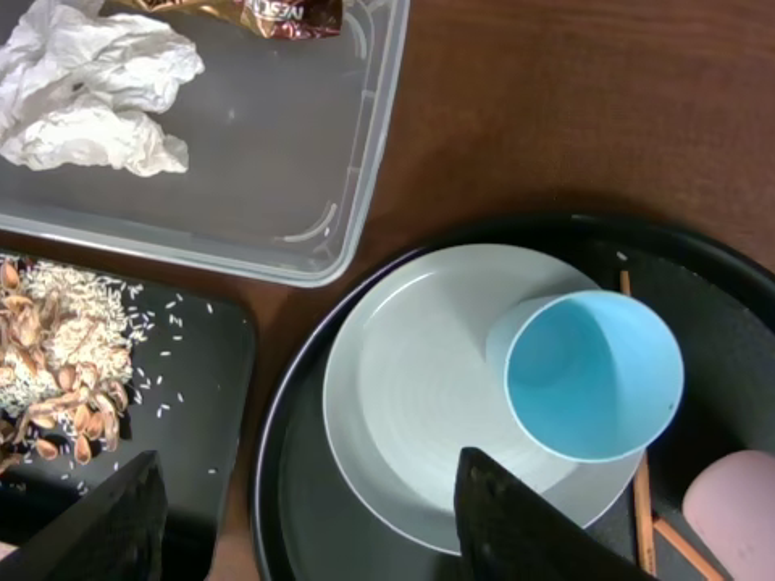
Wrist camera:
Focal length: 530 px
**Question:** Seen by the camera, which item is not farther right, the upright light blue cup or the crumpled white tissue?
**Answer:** the crumpled white tissue

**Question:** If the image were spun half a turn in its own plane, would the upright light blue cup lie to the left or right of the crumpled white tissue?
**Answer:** left

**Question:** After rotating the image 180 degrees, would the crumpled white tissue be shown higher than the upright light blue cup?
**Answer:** no

